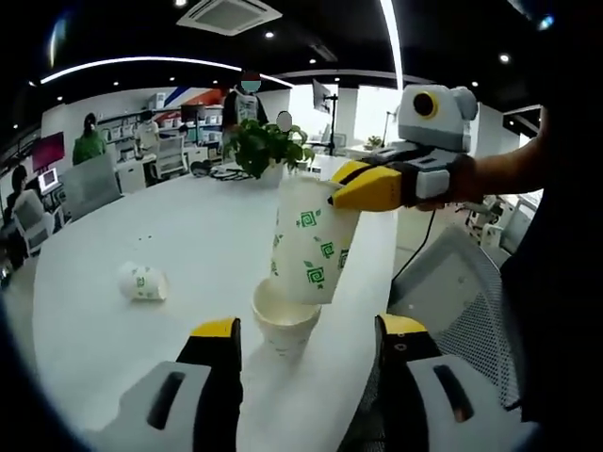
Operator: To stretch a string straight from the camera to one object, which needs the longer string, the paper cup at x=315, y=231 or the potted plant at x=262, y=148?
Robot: the potted plant
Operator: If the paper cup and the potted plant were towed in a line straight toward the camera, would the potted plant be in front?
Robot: no
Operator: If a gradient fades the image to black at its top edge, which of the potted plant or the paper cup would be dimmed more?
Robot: the potted plant
